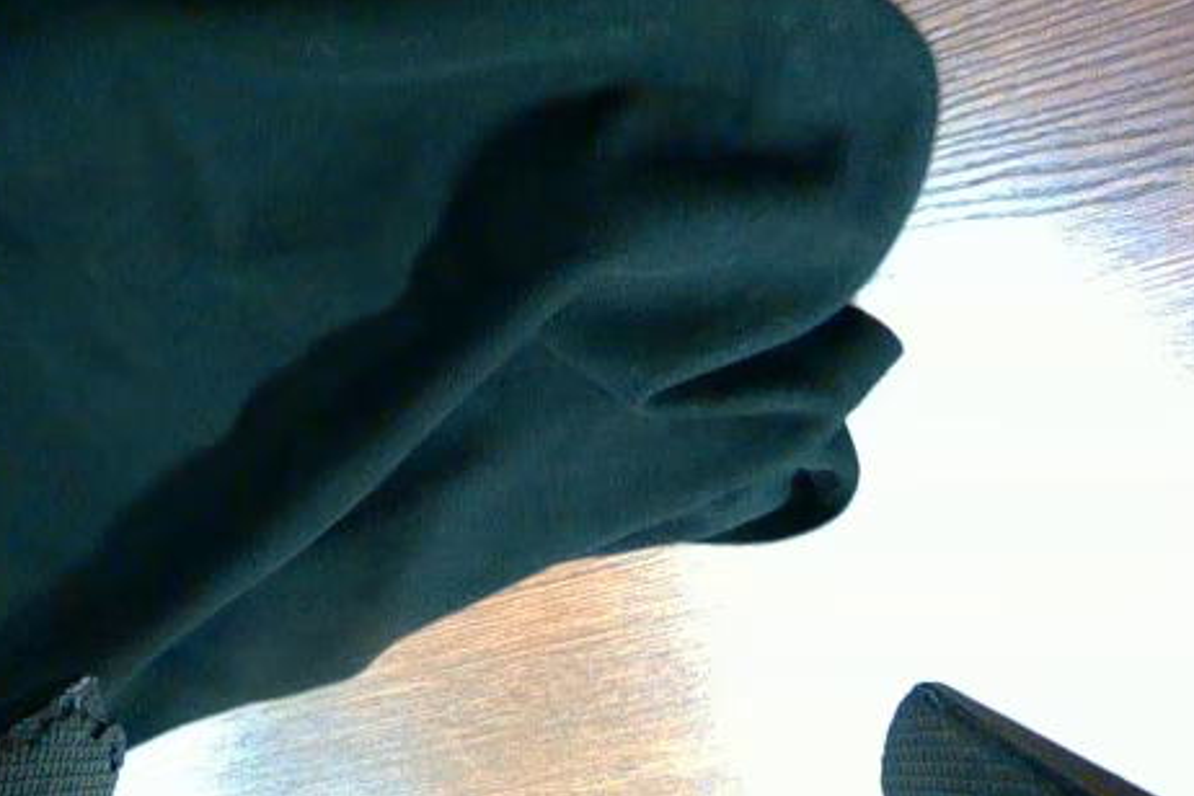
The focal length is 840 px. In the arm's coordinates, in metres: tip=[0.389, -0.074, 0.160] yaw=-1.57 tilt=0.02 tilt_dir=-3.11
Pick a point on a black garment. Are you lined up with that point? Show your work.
Black garment: at (264, 293)
Going straight down, the gripper lands at: (499, 295)
Gap right in the picture ~ -0.070 m
Gap up in the picture ~ -0.003 m
Picture right, in the arm's axes = (cos(yaw), sin(yaw)) = (cos(-1.57), sin(-1.57)) = (0.001, -1.000)
Picture up, in the arm's axes = (-sin(yaw), cos(yaw)) = (1.000, 0.001)
Move = gap right * picture right + gap up * picture up = -0.070 * (0.001, -1.000) + (-0.003) * (1.000, 0.001) = (-0.003, 0.070) m
New position = tip + move = (0.389, -0.074) + (-0.003, 0.070) = (0.386, -0.004) m
Distance to move = sqrt((-0.003)**2 + 0.070**2) = 0.070 m
Lined up (within 0.02 m)? 0.070 >= 0.02, so no
